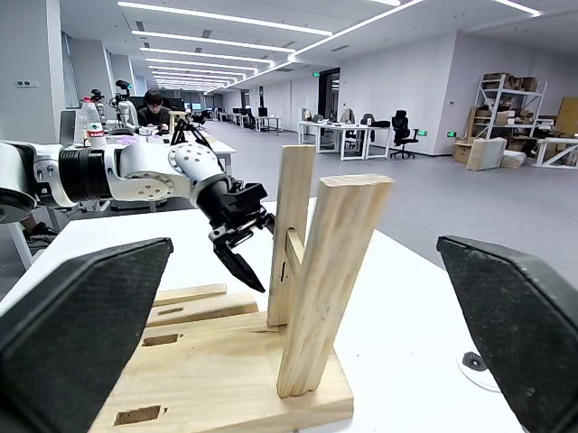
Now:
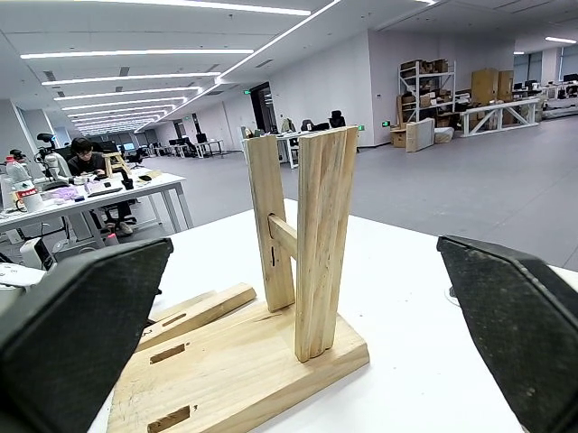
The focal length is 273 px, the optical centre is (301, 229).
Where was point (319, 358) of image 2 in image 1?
[299, 399]
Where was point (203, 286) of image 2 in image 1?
[216, 273]
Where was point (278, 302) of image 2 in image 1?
[277, 319]
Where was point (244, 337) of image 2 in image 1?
[233, 347]
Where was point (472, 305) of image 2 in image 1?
on the gripper
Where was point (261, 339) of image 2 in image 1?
[249, 355]
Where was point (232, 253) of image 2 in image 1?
[253, 244]
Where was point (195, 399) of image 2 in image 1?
[168, 400]
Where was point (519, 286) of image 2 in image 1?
on the gripper
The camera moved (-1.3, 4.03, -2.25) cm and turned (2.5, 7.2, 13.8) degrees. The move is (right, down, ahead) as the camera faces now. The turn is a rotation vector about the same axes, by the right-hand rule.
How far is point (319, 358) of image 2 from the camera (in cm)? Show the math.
Same point in image 1: (299, 399)
Lens distortion: small
Corrected for the turn = (299, 399) rotated by (-2.5, -7.2, -13.8) degrees = (308, 415)
Parallax in y = 415 − 358 = 57 px
Pixels from centre = 415 − 229 = 186 px
Depth = (focal length × move down − pixels from centre × move ahead) / parallax = (273 × 4.03 − 186 × (-2.25)) / 57 = (1100.19 − (-418.5)) / 57 = 1518.69 / 57 = 26.6 cm
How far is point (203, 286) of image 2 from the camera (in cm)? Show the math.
Same point in image 1: (216, 273)
Lens distortion: small
Corrected for the turn = (216, 273) rotated by (-2.5, -7.2, -13.8) degrees = (191, 312)
Parallax in y = 312 − 286 = 26 px
Pixels from centre = 312 − 229 = 83 px
Depth = (focal length × move down − pixels from centre × move ahead) / parallax = (273 × 4.03 − 83 × (-2.25)) / 26 = (1100.19 − (-186.75)) / 26 = 1286.94 / 26 = 49.5 cm
